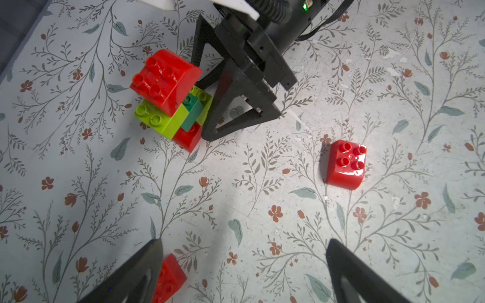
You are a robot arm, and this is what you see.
* **fingertip-to-lime green brick near (163, 121) distance:** 0.112 m
* **fingertips to the red rounded brick near (165, 79):** 0.058 m to the left, then 0.075 m up, then 0.078 m forward
* **claw tip to the dark green brick near (193, 110) distance:** 0.127 m
